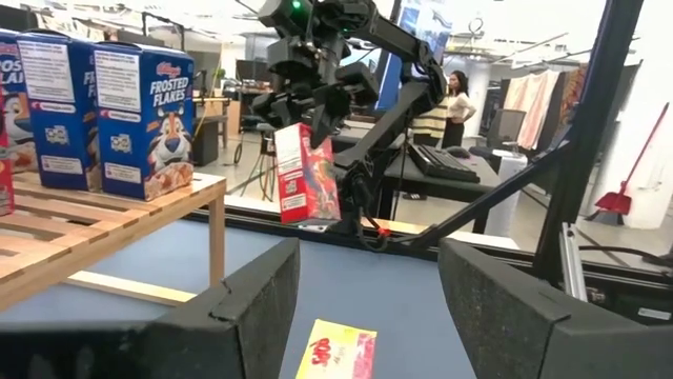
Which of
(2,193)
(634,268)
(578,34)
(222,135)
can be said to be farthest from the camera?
(222,135)

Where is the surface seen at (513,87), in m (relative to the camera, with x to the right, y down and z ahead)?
(2.009, -1.208, 3.900)

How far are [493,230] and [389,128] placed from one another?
3.759 ft

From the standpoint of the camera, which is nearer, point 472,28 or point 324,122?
point 324,122

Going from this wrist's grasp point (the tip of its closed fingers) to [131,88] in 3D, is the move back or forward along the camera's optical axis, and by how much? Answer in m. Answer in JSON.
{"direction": "forward", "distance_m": 0.150}

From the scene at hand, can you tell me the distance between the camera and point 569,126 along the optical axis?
52.6 cm

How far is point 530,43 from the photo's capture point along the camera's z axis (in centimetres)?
395.8

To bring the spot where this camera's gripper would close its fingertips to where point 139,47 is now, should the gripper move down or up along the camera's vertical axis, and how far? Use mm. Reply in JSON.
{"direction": "up", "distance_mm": 129}

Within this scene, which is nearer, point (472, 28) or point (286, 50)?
point (286, 50)

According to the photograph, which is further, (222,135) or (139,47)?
(222,135)

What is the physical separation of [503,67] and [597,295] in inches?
166.70

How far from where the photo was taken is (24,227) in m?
0.216

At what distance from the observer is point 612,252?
2.224ft

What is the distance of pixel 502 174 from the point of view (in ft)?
4.988

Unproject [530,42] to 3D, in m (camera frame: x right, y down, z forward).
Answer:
(2.242, -1.760, 3.958)

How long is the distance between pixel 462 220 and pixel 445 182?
1.455ft

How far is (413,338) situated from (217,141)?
4.411m

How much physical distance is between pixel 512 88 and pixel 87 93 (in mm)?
4399

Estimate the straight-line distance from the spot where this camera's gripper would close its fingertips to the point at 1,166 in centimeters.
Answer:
26.6

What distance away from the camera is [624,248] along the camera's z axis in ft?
2.210

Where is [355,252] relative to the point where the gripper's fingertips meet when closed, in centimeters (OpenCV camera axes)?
(2.0, 8.8, 51.0)

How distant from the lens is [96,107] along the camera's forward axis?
10.91 inches

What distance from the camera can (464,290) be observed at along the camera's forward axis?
88 mm

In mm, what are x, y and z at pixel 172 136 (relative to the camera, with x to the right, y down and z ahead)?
(-150, -51, 305)

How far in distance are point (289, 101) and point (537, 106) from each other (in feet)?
13.322

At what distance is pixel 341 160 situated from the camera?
23.73 inches

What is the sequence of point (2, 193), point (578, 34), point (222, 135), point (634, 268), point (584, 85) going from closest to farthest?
point (2, 193) < point (584, 85) < point (634, 268) < point (578, 34) < point (222, 135)
